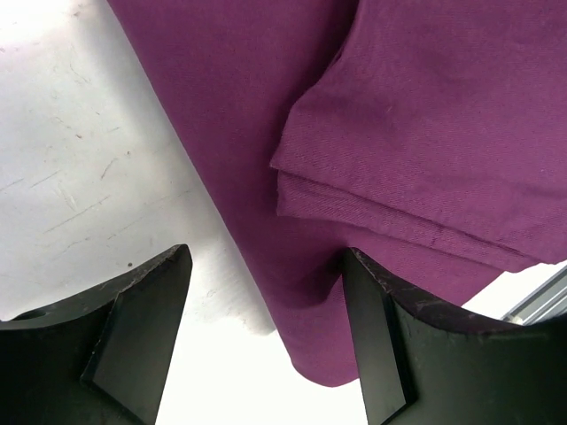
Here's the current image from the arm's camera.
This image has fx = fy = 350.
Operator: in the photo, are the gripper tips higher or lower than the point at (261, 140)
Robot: lower
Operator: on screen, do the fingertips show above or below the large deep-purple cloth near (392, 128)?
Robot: below
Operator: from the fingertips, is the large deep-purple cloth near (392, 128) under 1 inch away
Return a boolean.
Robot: false
